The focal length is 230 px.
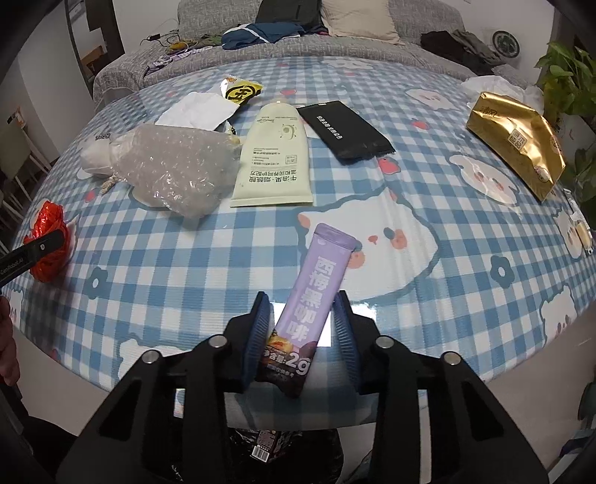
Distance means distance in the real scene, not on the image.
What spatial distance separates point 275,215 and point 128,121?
1.245 ft

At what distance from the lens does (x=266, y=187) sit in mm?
166

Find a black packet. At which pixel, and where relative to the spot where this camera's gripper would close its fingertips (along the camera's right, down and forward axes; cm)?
(346,129), offset (4.2, -15.2, 8.1)

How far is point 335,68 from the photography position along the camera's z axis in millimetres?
337

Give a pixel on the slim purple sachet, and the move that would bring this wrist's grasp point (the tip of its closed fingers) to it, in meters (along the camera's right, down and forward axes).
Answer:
(311, 298), offset (0.003, -0.006, -0.006)

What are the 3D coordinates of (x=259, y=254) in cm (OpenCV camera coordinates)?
(-2.9, 0.8, 14.5)

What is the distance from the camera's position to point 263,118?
0.182m

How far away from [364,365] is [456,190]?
0.185 m

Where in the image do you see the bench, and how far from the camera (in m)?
[428, 268], 0.138 m

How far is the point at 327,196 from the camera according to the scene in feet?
0.554

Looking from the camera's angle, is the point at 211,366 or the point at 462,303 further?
the point at 462,303

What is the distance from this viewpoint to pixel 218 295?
0.131 m

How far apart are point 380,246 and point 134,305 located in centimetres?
17.7

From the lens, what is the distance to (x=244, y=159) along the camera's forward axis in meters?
0.173

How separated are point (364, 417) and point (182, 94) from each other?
0.491m

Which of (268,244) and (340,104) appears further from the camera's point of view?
(340,104)

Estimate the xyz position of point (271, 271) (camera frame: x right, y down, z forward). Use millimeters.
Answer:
(-20, 18, 139)

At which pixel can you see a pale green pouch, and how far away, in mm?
(276, 156), 177 mm

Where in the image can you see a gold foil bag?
(518, 142)

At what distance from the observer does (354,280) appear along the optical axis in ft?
0.445

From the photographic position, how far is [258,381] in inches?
4.17

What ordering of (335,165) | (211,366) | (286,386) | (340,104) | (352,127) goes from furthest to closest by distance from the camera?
(340,104) > (352,127) > (335,165) > (286,386) > (211,366)
